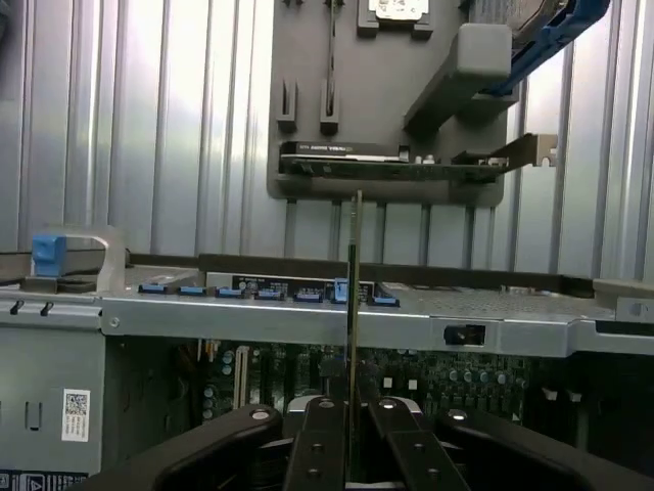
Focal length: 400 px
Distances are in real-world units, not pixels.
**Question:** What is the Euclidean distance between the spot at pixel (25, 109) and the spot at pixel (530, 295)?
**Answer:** 45.4 centimetres

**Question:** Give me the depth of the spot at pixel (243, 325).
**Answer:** 19.1 centimetres

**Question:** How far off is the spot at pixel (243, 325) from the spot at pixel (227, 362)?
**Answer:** 16.2 centimetres

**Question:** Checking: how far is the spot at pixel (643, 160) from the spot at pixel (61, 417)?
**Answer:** 48.0 centimetres

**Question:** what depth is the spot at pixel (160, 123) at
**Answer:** 35.0 centimetres

